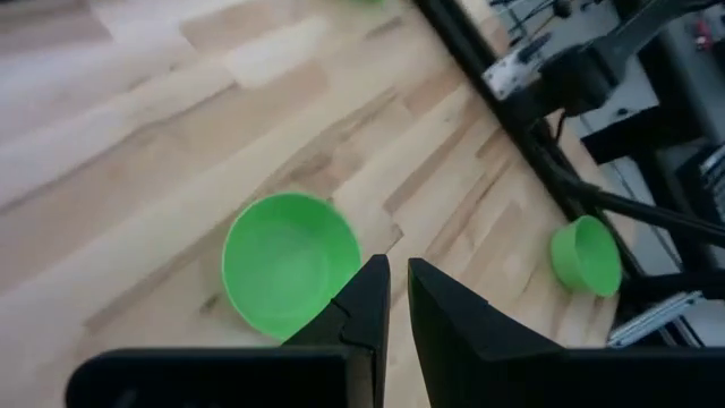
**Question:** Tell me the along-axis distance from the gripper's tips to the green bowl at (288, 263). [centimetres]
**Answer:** ~21.4 cm

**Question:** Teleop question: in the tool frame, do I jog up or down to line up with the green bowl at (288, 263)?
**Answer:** down

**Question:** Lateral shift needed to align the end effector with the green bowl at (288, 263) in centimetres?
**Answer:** left by 8.5 cm

